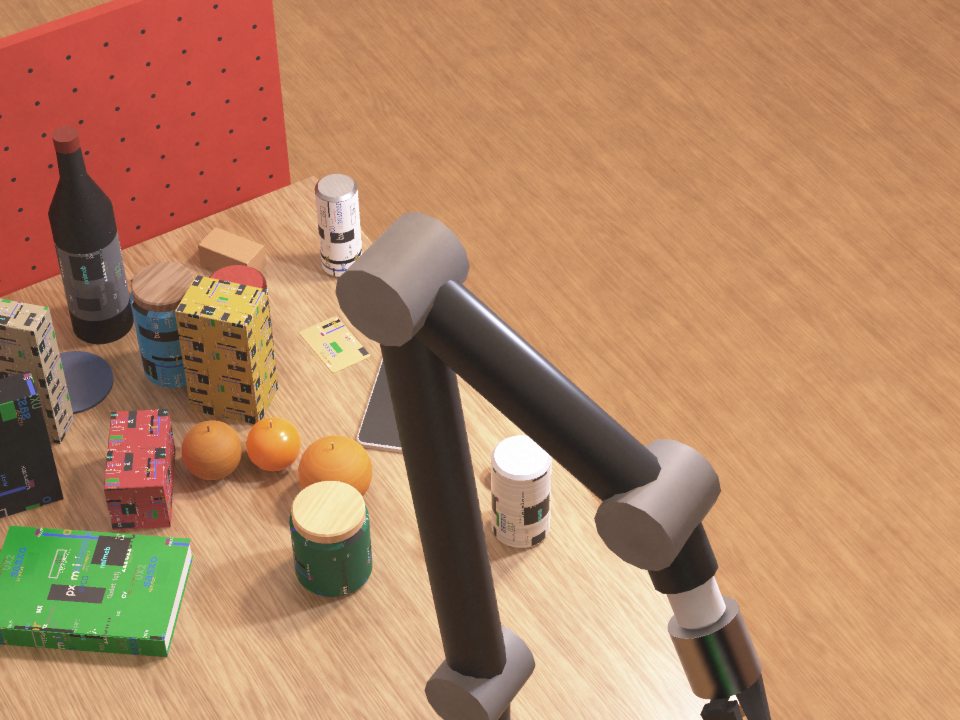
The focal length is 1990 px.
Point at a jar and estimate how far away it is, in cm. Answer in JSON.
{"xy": [331, 539], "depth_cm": 210.8}
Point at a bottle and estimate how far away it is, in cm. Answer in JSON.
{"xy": [88, 248], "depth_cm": 235.1}
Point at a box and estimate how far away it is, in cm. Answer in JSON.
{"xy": [230, 251], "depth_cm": 252.8}
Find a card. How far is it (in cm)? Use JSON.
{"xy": [334, 344], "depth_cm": 245.6}
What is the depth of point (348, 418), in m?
2.368
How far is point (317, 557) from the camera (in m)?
2.126
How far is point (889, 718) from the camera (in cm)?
315.4
